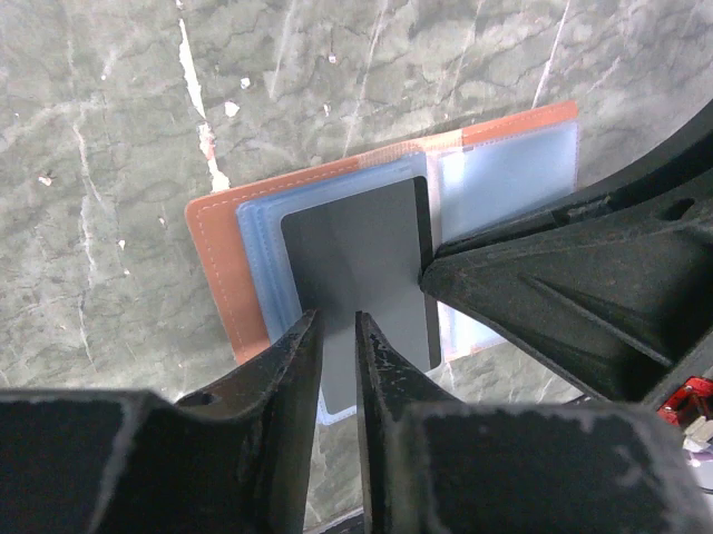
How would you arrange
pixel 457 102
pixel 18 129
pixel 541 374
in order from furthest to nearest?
pixel 541 374
pixel 457 102
pixel 18 129

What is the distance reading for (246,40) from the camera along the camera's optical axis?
125mm

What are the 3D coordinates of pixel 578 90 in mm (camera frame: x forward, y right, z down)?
(184, 95, -76)

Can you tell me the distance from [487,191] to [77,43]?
5.51 inches

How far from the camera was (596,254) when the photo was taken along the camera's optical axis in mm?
130

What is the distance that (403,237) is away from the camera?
15.8 centimetres

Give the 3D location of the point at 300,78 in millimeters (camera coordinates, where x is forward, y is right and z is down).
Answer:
(135, -17, -60)

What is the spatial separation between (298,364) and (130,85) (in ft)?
0.289

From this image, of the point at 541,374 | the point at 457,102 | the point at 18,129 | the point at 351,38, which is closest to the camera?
the point at 18,129

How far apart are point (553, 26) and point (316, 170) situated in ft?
0.361

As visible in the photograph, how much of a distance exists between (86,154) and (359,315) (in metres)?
0.092

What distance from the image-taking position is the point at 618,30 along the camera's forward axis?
0.182 metres

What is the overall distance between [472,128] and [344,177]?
58 millimetres

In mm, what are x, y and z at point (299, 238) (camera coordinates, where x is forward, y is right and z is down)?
(142, -18, -10)

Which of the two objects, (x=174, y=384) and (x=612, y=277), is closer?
(x=612, y=277)

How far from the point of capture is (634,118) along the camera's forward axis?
204 millimetres

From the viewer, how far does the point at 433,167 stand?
161 millimetres

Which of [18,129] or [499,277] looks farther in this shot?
[499,277]

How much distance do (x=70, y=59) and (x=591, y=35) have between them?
0.186 m

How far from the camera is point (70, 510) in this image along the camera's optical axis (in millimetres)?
29

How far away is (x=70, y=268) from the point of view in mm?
127

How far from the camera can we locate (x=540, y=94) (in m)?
0.176

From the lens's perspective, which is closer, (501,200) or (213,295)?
(213,295)
